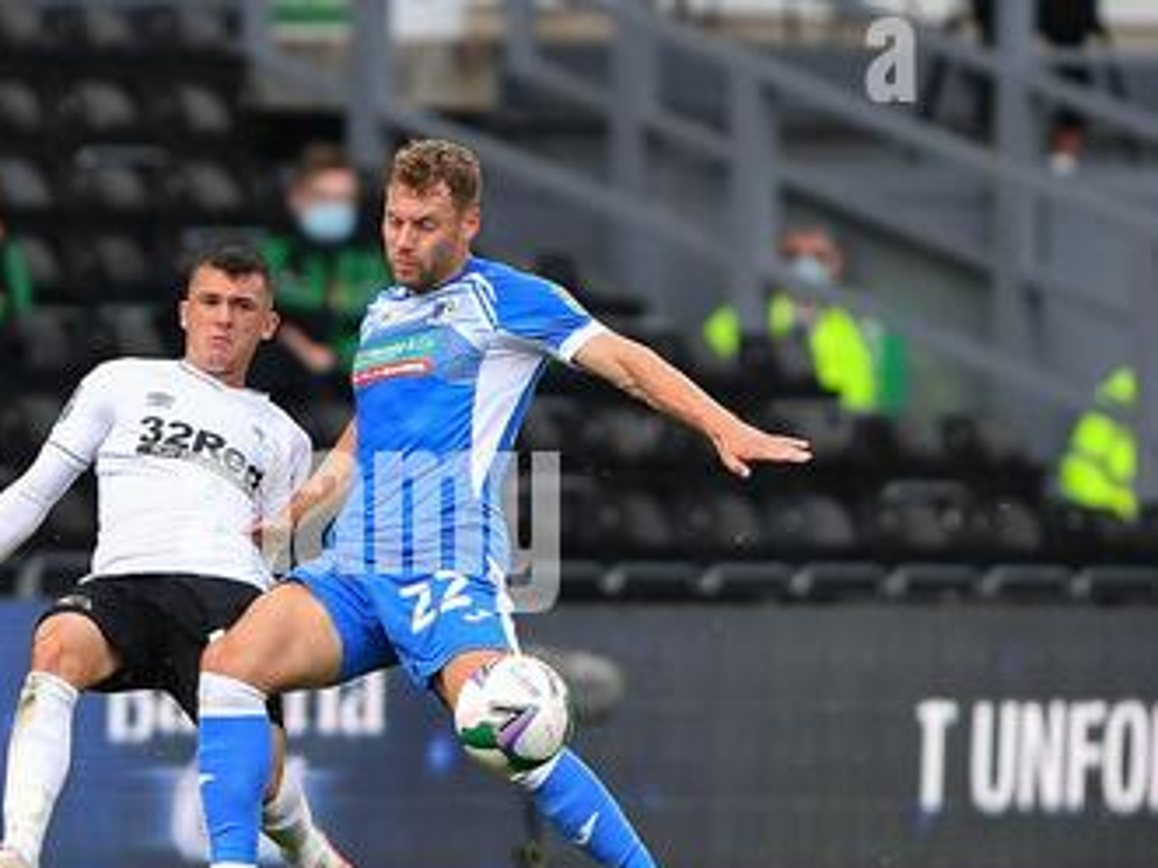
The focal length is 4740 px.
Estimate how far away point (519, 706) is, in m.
11.758
